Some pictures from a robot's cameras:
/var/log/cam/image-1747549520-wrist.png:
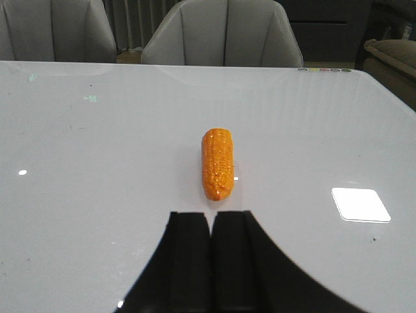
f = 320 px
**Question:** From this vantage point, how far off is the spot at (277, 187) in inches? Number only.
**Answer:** 16.3

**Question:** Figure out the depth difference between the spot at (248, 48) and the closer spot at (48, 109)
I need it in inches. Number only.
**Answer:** 14.0

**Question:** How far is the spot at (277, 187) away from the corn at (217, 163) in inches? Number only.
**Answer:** 3.4

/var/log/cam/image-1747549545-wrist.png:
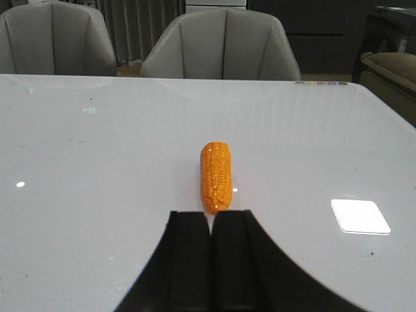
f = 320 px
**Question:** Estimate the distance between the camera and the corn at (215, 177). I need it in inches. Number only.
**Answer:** 15.5

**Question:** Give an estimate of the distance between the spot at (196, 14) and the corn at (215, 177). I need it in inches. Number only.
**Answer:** 30.1

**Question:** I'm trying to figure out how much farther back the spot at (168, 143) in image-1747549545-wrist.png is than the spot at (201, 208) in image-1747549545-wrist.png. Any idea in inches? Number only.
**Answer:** 5.9

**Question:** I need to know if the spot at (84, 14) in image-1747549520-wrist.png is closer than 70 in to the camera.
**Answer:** Yes.

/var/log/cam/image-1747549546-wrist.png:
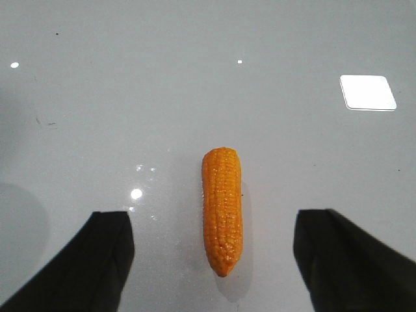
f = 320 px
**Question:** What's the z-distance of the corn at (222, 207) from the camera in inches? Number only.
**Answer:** 12.4

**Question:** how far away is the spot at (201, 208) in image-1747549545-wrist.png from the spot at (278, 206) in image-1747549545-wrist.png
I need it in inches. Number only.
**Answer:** 3.9

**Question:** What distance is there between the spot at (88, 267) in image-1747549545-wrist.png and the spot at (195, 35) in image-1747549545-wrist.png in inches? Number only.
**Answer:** 32.7

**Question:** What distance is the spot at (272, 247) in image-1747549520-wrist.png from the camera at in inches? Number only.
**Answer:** 3.5

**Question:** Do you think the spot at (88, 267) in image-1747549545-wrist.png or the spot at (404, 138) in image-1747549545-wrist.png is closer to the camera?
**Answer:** spot at (88, 267) in image-1747549545-wrist.png

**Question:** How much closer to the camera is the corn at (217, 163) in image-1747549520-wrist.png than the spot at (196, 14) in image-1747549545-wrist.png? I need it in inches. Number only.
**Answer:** 24.3

